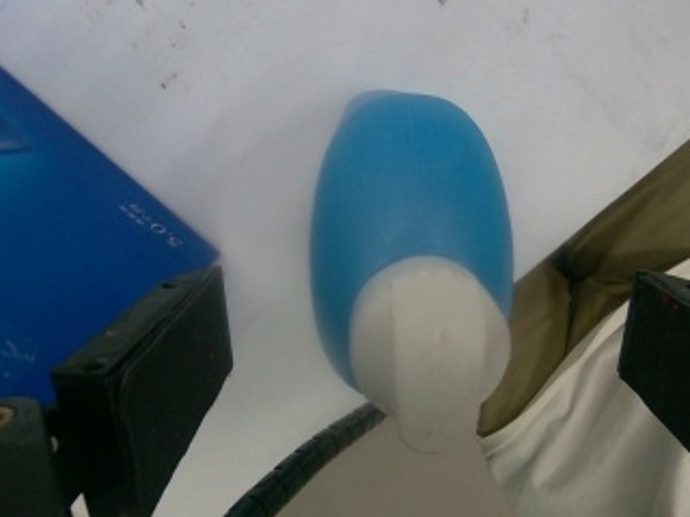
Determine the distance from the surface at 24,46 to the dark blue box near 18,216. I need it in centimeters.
about 12 centimeters
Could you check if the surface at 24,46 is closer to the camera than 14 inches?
yes
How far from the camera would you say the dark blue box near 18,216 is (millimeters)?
about 166 millimeters
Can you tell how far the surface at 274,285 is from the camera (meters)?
about 0.27 meters
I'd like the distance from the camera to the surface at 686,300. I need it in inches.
about 3 inches
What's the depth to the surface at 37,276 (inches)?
about 6 inches
